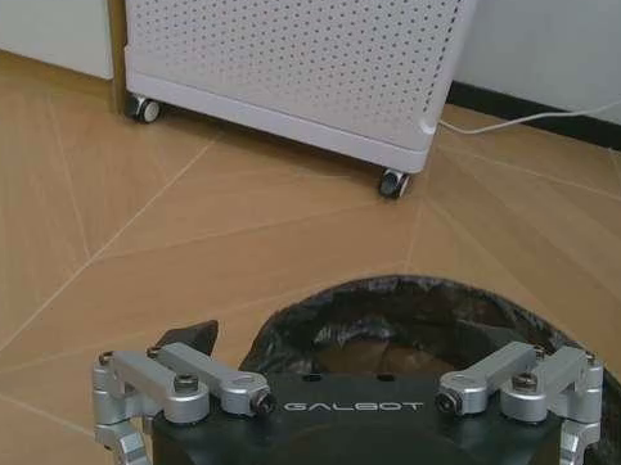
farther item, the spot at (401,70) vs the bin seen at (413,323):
the spot at (401,70)
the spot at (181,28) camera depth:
0.816 metres
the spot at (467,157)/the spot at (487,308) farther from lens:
the spot at (467,157)
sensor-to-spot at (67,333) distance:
0.577 metres
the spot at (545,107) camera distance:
1.175 metres
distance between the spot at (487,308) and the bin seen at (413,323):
0.051 metres
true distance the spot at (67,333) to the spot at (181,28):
0.513 metres
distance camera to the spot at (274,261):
0.720 metres
